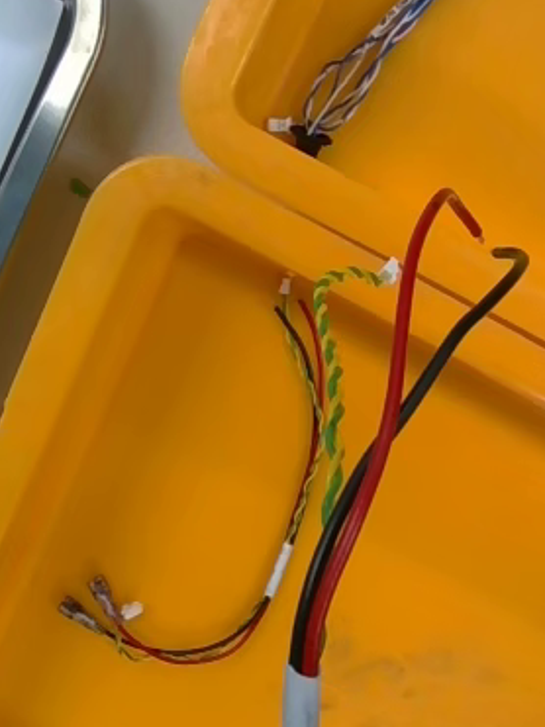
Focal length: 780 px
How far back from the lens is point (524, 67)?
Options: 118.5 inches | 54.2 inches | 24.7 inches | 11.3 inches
11.3 inches
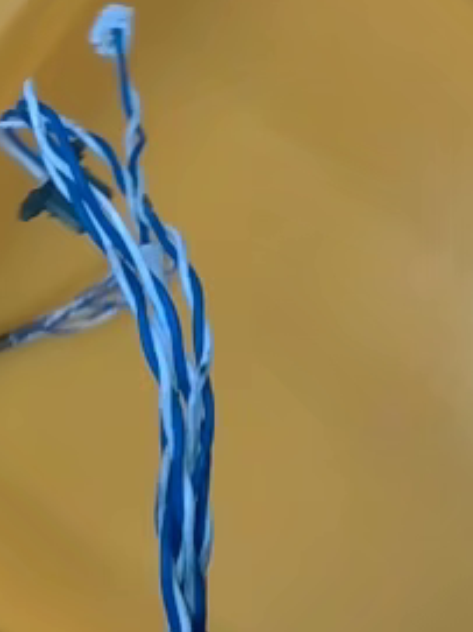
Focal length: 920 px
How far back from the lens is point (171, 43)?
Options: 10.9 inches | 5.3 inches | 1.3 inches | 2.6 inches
10.9 inches
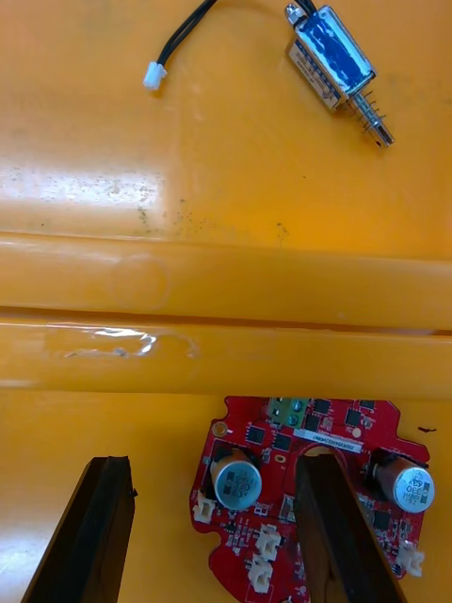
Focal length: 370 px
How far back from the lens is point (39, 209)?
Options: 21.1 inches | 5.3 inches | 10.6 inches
5.3 inches
